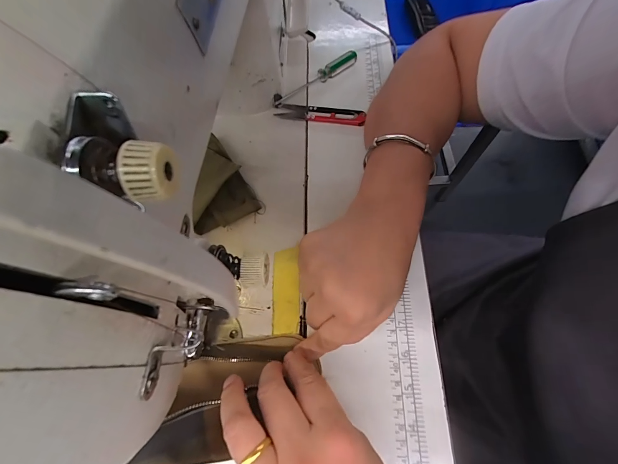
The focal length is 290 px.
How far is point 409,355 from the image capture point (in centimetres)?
24.9

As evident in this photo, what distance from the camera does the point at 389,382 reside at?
24.2 centimetres

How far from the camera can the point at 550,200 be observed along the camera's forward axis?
1031 millimetres

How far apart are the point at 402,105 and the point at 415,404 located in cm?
26.7

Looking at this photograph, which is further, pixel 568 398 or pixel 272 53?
pixel 272 53

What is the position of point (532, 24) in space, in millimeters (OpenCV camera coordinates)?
(175, -162, 231)

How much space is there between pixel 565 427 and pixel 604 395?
0.05 m

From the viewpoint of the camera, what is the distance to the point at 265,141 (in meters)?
0.34

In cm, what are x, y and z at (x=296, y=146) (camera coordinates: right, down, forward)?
(-1.4, -9.7, 33.8)

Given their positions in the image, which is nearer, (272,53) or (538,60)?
(538,60)

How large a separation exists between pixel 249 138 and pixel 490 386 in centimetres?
41.3

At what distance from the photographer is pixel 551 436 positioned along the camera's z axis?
25.6 centimetres

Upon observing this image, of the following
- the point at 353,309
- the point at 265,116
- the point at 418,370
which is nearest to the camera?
the point at 353,309

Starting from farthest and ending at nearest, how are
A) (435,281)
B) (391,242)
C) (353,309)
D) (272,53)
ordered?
(435,281) > (272,53) > (391,242) > (353,309)

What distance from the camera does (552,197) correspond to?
3.378 feet

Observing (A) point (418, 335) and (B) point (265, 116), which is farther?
(B) point (265, 116)

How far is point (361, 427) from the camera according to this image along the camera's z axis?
231 mm

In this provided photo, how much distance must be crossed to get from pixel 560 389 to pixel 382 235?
20.2 centimetres

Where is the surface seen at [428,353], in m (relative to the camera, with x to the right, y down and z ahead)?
(0.101, 0.103, 0.249)

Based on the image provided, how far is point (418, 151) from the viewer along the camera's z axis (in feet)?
0.83

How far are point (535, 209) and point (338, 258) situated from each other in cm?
116.3

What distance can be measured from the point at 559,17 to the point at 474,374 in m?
0.37

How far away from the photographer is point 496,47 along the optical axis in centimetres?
24.4
